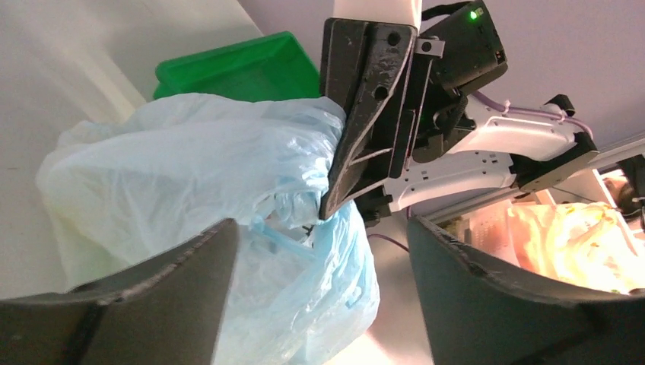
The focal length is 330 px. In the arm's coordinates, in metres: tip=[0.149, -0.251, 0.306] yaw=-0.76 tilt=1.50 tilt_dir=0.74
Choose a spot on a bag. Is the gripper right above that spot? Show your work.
Bag: at (211, 157)
Going straight down, the gripper lands at: (266, 250)
Offset right in the image ~ -0.042 m
Offset up in the image ~ 0.037 m
Image right, in the arm's axes = (cos(yaw), sin(yaw)) = (cos(-0.76), sin(-0.76)) = (0.725, -0.689)
Image up, in the arm's axes = (-sin(yaw), cos(yaw)) = (0.689, 0.725)
Move = offset right * image right + offset up * image up = -0.042 * (0.725, -0.689) + 0.037 * (0.689, 0.725) = (-0.005, 0.056) m
Goal = tip + move = (0.149, -0.251) + (-0.005, 0.056) = (0.144, -0.195) m
Length of the move = sqrt((-0.005)**2 + 0.056**2) = 0.056 m
Lined up (within 0.02 m)? 0.056 >= 0.02, so no
